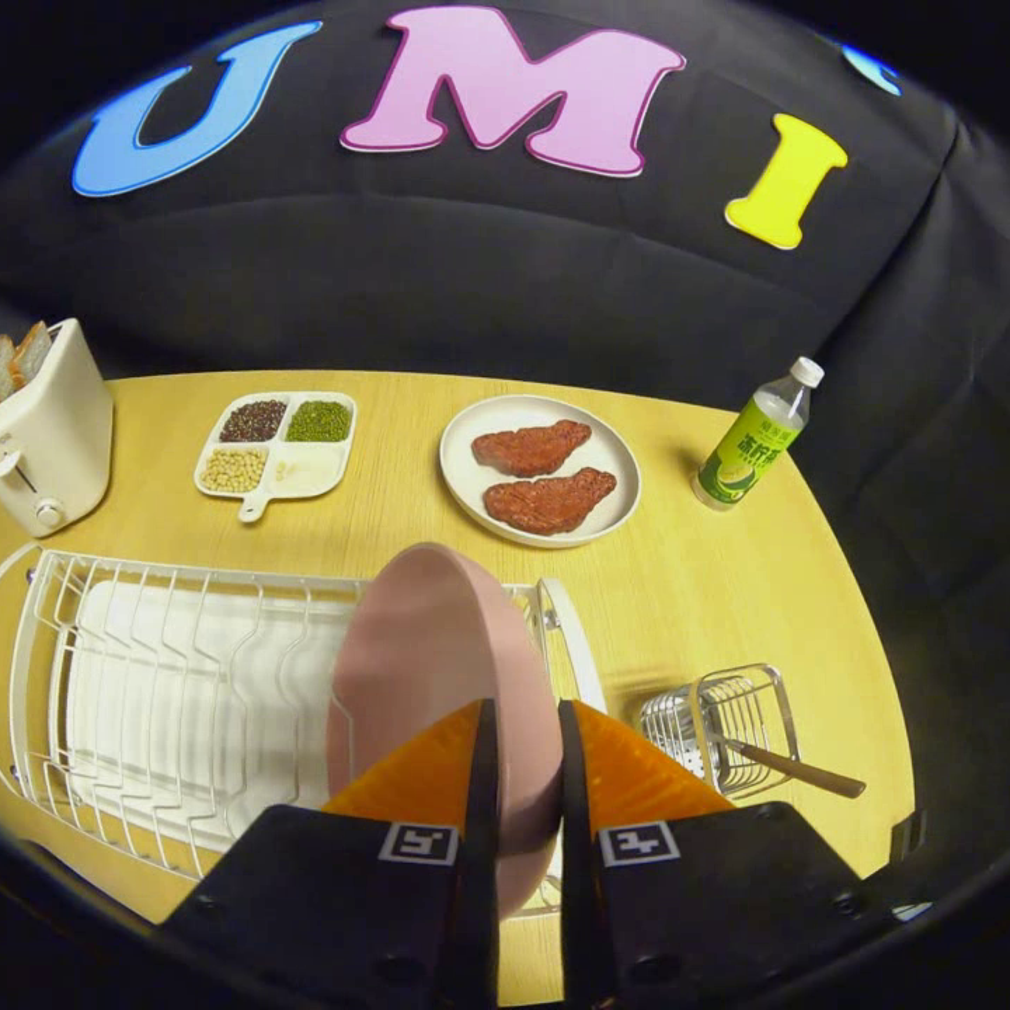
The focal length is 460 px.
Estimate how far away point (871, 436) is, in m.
0.709
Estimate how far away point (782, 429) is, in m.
0.383
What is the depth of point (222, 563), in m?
0.317
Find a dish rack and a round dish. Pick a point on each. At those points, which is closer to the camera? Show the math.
Dish rack: pixel (170, 699), depth: about 23.1 cm
Round dish: pixel (507, 411), depth: about 48.2 cm
Compare the depths: 23.1 < 48.2
Closer: dish rack
